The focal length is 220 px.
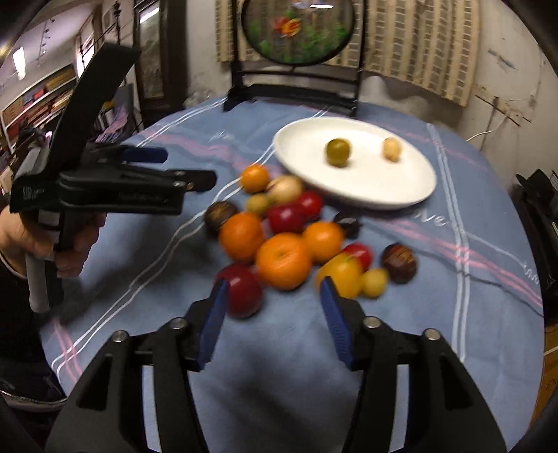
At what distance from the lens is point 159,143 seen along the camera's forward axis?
387mm

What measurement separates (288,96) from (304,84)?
71.3 cm

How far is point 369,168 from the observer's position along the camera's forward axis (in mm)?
305

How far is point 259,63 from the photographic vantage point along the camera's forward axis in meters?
1.033

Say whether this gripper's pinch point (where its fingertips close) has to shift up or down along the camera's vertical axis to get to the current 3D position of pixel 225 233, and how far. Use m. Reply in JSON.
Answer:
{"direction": "up", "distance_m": 0.031}

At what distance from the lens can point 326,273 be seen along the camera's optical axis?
0.161 metres

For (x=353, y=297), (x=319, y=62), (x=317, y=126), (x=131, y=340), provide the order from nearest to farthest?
(x=131, y=340), (x=353, y=297), (x=317, y=126), (x=319, y=62)

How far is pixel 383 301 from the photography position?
0.553 feet

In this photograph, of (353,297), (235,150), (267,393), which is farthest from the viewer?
(235,150)

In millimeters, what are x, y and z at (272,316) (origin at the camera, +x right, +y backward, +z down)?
(-3, -164, 73)

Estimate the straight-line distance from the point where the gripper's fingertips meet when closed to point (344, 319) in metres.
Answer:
0.056

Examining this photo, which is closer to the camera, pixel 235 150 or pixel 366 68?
pixel 235 150

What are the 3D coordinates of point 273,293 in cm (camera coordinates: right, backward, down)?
(-0.2, -17.9, 5.7)

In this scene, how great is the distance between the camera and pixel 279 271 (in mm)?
162

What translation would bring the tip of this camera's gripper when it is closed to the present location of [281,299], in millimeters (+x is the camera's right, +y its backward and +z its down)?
(4, -46, 24)

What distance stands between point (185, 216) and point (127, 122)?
197.4 centimetres

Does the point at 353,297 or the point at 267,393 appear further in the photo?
the point at 353,297

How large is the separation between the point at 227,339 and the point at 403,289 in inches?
6.52

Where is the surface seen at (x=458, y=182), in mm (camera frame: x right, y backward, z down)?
(334, -281, -82)

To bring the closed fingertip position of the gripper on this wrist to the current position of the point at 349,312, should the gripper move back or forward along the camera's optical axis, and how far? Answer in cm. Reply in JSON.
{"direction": "back", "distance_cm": 4.5}

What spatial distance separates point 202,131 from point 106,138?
184.4 centimetres

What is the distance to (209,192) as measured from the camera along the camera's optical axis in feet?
0.889

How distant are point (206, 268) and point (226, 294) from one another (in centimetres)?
9.1

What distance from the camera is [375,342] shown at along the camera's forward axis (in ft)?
0.208

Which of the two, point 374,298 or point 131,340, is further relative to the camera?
point 374,298

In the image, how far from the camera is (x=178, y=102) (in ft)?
4.288

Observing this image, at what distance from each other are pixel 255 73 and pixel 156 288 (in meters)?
0.581
